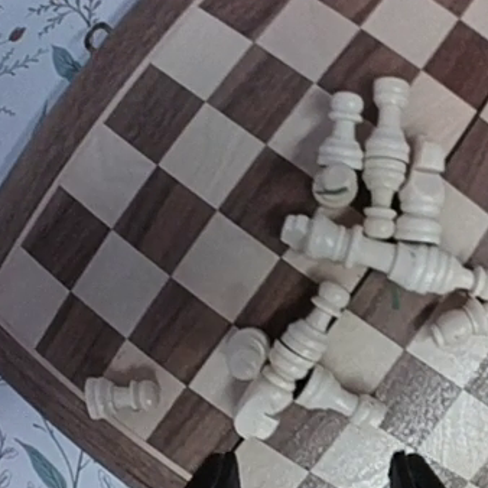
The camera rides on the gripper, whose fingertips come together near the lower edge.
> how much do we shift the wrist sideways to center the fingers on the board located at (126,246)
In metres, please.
left: 0.072
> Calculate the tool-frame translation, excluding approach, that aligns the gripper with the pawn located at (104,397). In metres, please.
left: 0.077; down: 0.040
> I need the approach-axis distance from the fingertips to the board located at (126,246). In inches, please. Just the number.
3.8
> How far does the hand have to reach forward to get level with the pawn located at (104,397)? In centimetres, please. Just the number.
5.7
